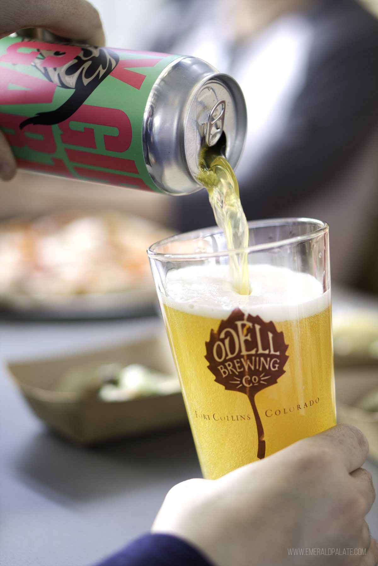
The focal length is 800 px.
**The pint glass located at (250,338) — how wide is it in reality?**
0.078 metres.

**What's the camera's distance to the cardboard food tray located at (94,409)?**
0.529 metres.

